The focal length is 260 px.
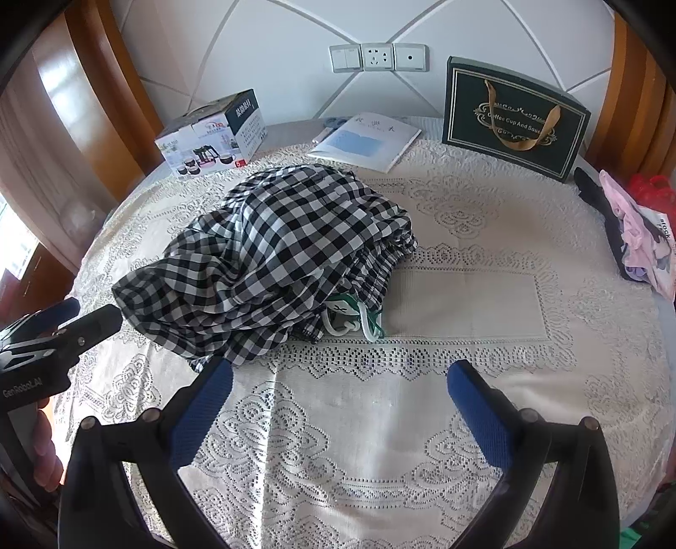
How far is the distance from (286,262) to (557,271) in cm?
34.0

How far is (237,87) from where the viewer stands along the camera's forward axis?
1.895 ft

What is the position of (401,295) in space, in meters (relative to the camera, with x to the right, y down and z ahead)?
(0.070, 0.013, 0.277)

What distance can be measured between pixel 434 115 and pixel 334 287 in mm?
667

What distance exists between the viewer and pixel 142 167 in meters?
0.692

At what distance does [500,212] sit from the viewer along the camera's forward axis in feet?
1.044

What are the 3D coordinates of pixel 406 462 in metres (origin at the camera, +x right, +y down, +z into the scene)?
(0.064, 0.165, 0.192)

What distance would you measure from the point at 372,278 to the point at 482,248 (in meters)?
0.159

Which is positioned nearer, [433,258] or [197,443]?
[197,443]

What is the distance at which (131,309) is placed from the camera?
173mm

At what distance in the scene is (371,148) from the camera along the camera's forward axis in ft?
1.374

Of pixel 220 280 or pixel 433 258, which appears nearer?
pixel 220 280

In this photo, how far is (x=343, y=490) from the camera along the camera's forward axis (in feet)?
0.611

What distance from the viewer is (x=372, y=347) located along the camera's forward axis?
0.254 m

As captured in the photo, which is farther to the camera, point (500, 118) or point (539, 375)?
point (500, 118)

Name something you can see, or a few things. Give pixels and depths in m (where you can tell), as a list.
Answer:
- lace-covered round table [486,304]
- crumpled black-and-white checked garment [279,254]
- tea-set box [211,135]: 0.399 m
- white booklet [368,142]: 0.430 m
- dark green gift box [513,118]: 0.300 m

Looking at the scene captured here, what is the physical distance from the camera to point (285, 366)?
0.840 ft

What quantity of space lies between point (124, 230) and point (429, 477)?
72.1cm
